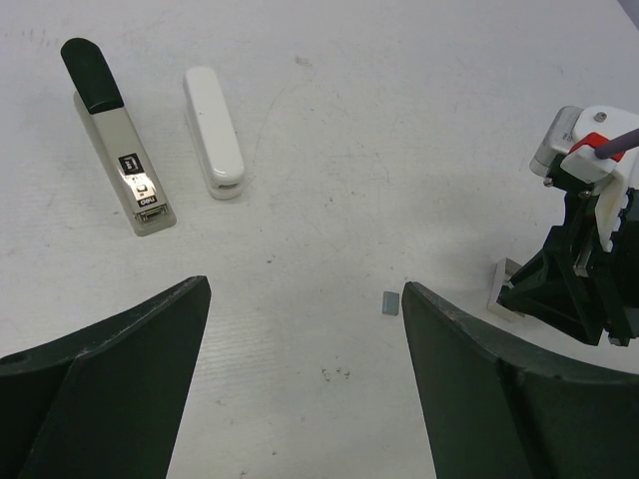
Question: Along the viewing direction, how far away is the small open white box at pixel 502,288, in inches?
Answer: Its depth is about 13.9 in.

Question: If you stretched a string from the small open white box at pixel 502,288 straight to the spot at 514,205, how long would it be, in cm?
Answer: Straight line: 11.1 cm.

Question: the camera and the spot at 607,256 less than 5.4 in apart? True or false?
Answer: False.

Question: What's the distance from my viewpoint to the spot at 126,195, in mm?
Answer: Approximately 280 mm.

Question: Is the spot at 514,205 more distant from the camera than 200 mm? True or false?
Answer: True.

